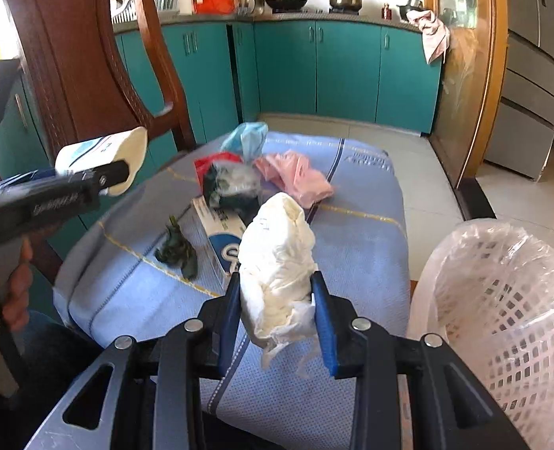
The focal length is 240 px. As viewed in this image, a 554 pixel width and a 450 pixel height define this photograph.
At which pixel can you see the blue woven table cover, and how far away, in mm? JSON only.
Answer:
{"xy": [361, 238], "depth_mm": 256}

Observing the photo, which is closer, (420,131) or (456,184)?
(456,184)

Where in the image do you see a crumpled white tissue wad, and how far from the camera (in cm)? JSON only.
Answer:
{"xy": [278, 261], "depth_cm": 11.1}

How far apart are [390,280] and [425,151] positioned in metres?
1.46

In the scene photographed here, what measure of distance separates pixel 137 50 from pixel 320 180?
0.80 meters

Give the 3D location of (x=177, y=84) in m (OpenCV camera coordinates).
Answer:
(-0.199, -0.278, 0.398)

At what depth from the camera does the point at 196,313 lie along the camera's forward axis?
0.677 feet

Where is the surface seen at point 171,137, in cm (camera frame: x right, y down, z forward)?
(-43.5, -35.7, 88.8)

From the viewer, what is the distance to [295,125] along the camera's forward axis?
1.57 m

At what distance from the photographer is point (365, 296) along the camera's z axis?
205mm

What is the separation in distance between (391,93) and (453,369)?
1.71 m

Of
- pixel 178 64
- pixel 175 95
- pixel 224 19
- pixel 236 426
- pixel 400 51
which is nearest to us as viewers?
pixel 236 426

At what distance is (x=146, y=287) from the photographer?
22.9 centimetres

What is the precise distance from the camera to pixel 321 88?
4.767 feet

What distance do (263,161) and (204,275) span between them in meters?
0.15

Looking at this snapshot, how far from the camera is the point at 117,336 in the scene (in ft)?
0.61

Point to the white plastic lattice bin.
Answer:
[511, 309]

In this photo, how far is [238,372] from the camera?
6.44 inches

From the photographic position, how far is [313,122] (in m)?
1.61

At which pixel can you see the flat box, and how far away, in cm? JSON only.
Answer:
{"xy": [219, 234], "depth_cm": 24.2}

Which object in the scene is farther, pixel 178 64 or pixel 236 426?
pixel 178 64
